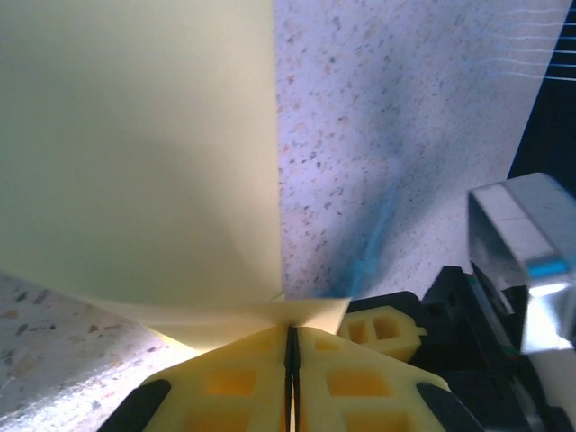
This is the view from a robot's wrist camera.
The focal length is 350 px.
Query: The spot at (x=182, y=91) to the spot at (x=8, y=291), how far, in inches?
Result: roughly 2 inches
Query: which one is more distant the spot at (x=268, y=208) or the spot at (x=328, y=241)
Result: The spot at (x=328, y=241) is farther.
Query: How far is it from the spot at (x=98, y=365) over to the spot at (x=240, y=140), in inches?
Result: Just about 3 inches.
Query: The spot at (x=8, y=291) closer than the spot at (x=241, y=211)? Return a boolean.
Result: True
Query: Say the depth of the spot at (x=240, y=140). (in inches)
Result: The depth is 4 inches.
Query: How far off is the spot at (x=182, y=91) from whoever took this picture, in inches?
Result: Estimated at 3 inches.
